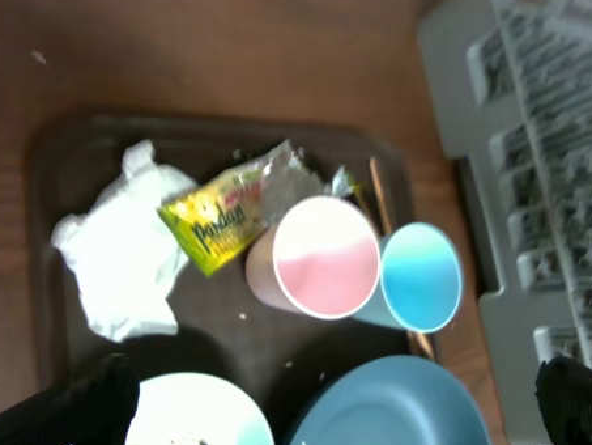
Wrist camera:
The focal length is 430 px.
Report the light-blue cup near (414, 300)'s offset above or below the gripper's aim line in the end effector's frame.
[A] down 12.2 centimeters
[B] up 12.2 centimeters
A
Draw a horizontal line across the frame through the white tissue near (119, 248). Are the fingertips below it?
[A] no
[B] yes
B
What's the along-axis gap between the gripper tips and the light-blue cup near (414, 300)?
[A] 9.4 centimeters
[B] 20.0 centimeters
B
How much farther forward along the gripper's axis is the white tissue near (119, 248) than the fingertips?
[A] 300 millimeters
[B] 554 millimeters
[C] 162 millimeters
C
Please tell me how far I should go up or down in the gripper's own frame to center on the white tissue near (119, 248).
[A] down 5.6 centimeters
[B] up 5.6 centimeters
A
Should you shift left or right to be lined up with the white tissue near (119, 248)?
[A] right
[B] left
B
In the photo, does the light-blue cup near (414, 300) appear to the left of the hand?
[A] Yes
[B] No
B
